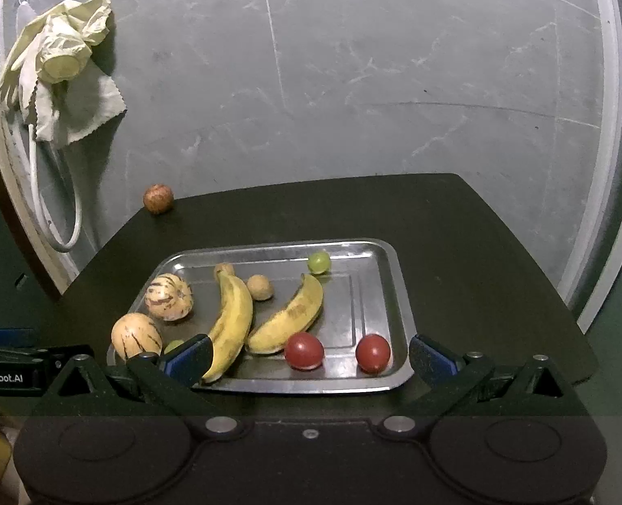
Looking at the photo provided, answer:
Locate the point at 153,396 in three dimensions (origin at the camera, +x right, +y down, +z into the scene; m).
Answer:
(-0.041, 0.038, 0.066)

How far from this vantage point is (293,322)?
0.264 metres

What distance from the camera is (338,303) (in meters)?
0.308

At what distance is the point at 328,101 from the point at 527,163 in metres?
0.444

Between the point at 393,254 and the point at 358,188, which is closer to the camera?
the point at 393,254

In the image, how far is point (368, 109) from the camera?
514 millimetres

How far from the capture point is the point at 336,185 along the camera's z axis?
55.3 cm

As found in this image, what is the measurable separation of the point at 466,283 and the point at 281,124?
426 mm

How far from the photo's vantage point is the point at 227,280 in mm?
309

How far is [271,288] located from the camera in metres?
0.322

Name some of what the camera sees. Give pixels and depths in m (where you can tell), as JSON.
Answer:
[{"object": "pale cloth", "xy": [59, 60]}, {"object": "metal tray", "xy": [392, 308], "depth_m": 0.283}, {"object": "white hose", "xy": [34, 180]}, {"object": "round dark table", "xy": [470, 236], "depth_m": 0.379}, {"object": "reddish-brown round fruit", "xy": [157, 198], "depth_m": 0.549}]

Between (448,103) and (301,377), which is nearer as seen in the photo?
(301,377)

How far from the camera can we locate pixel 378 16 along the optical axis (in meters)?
0.409

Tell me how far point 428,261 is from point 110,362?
37.4 centimetres

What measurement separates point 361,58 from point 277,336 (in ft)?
1.575

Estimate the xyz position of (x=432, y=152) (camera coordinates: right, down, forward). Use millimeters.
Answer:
(238, -197, 546)

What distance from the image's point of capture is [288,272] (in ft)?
1.185
